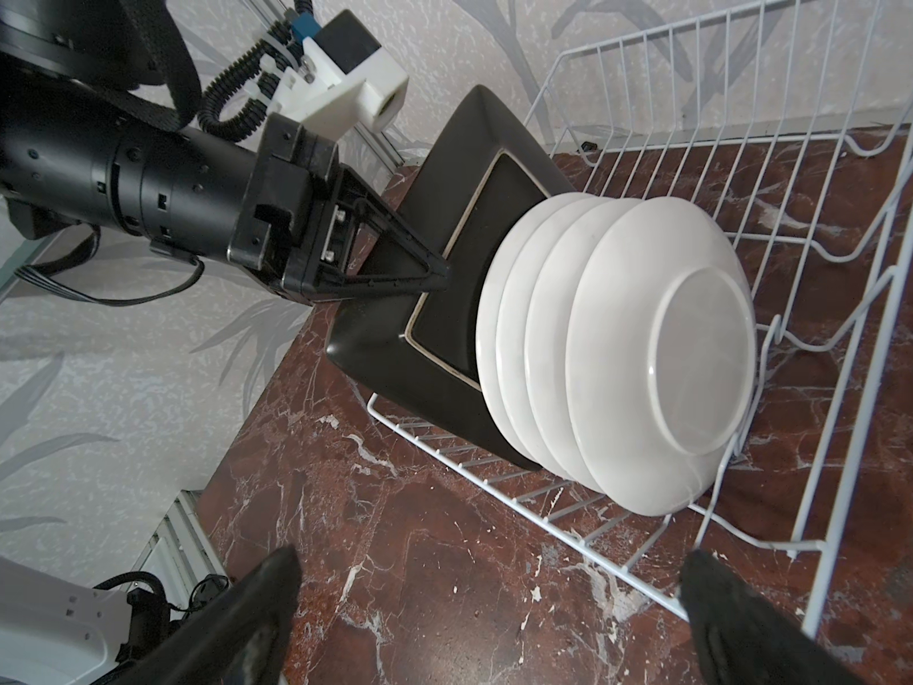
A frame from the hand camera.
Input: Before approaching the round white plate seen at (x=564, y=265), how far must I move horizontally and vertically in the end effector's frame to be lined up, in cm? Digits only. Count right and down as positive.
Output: (+5.1, -2.3)
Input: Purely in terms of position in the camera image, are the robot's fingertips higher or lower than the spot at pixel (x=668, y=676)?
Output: higher
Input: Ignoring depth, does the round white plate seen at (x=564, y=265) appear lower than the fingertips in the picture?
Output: no
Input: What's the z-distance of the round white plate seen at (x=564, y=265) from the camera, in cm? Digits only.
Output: 23.2
